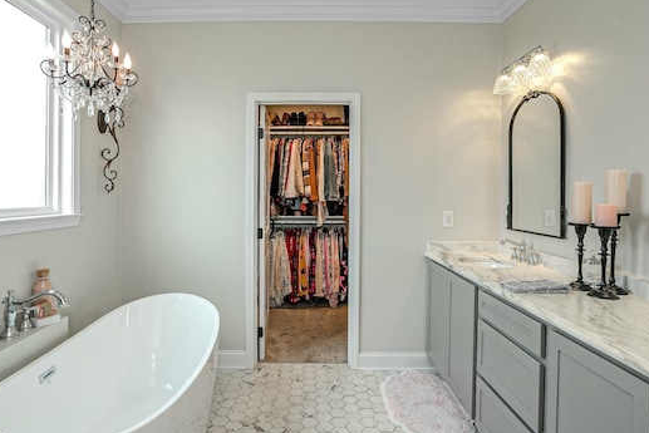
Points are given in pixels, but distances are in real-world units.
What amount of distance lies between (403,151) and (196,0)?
1798 millimetres

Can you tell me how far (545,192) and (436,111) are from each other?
92 centimetres

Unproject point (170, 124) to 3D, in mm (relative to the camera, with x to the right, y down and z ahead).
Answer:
(-1130, -671, 2744)

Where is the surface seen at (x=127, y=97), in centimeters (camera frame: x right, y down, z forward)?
(-142, -86, 268)

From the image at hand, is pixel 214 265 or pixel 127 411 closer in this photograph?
pixel 127 411

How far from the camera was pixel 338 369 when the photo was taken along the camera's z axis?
2.90 meters

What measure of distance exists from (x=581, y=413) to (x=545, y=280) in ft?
2.14

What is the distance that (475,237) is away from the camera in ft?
9.52

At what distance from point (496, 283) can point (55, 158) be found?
2.45 metres

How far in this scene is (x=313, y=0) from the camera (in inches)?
103

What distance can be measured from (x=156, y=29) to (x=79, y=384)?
2.34 metres

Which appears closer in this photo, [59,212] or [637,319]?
[637,319]

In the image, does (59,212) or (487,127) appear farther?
(487,127)

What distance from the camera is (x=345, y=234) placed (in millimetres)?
4328

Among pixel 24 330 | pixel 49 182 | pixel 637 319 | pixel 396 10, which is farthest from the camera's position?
pixel 396 10

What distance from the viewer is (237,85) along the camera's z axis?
2761 mm

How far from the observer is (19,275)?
71.0 inches

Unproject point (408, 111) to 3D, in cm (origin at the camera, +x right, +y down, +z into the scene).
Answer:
(60, -77, 283)

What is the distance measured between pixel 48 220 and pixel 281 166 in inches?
93.6

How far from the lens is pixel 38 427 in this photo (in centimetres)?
156

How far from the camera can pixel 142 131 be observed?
2734mm

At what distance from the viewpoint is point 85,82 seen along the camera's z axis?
65.7 inches

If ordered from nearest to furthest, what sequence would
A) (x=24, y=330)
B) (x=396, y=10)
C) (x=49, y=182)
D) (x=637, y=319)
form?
(x=637, y=319) → (x=24, y=330) → (x=49, y=182) → (x=396, y=10)
